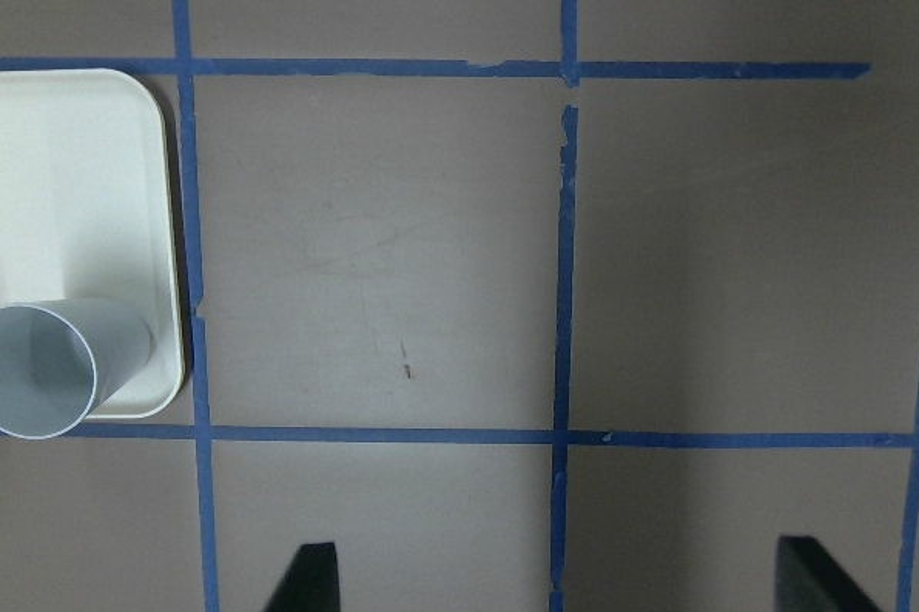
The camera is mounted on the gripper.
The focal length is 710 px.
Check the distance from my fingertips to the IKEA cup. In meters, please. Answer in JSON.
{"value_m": 0.416}

